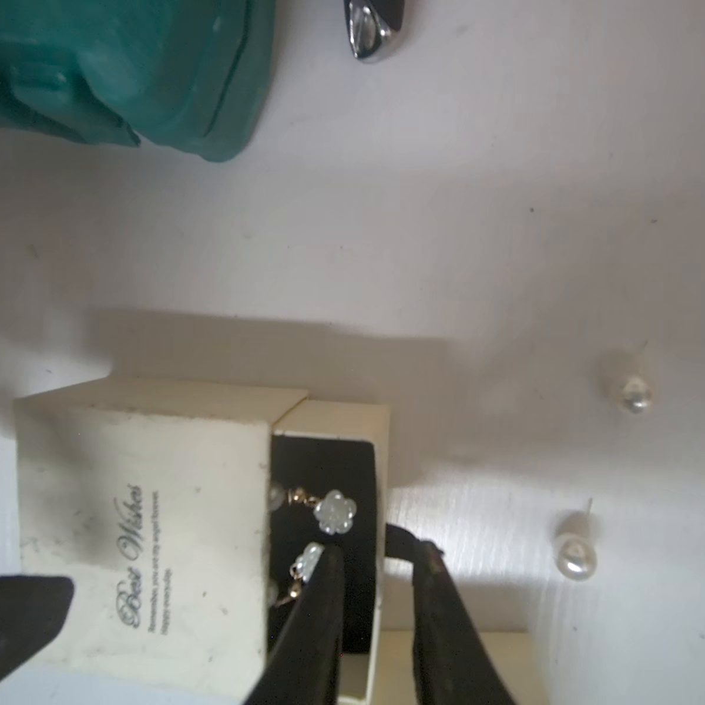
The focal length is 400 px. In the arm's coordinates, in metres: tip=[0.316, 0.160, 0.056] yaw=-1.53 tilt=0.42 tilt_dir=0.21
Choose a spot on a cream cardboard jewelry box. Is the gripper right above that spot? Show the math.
Cream cardboard jewelry box: pixel (141, 456)
Spot straight below the gripper: (370, 544)
Offset right in the image ≈ -0.063 m
Offset up in the image ≈ 0.022 m
Image right, in the arm's axes = (cos(yaw), sin(yaw)) = (cos(-1.53), sin(-1.53)) = (0.041, -0.999)
Image up, in the arm's axes = (-sin(yaw), cos(yaw)) = (0.999, 0.041)
Move = offset right × image right + offset up × image up = -0.063 × (0.041, -0.999) + 0.022 × (0.999, 0.041) = (0.019, 0.064) m
Goal = tip + move = (0.316, 0.160) + (0.019, 0.064) = (0.335, 0.224) m
Length of the move = √(0.019² + 0.064²) = 0.067 m
Lined up (within 0.02 m)? 0.067 ≥ 0.02, so no
